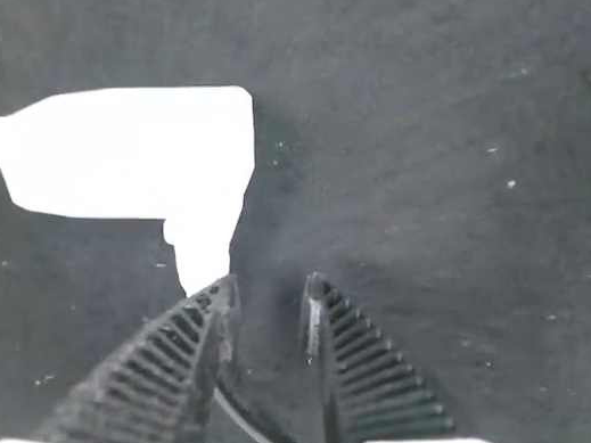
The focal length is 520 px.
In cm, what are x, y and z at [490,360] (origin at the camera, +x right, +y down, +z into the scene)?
(5.6, 4.0, 15.2)

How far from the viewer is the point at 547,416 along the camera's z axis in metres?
0.162

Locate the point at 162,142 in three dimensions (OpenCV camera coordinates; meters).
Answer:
(-0.031, -0.018, 0.118)

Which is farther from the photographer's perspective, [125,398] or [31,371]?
[31,371]

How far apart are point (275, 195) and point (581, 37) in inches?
3.05

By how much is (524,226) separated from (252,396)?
0.092 m

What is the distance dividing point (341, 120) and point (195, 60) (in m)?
0.036

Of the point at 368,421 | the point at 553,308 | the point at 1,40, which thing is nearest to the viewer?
the point at 368,421

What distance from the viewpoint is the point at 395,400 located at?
3.53 inches

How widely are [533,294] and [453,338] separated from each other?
0.081 feet

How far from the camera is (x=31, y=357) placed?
0.150m

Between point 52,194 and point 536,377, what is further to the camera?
point 536,377

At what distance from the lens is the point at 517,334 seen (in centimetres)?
14.9

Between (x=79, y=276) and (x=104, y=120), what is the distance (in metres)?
0.047

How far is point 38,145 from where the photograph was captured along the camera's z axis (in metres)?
0.118

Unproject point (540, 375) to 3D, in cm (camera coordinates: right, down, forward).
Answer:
(7.2, 4.5, 15.5)

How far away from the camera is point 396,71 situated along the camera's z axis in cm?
11.9

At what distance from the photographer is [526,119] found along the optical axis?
0.407 ft

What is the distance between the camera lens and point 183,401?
90mm

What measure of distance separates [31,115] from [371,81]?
0.079m

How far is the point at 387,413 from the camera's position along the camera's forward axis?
8.7cm

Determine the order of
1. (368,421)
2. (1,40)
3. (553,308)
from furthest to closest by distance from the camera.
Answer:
(553,308), (1,40), (368,421)
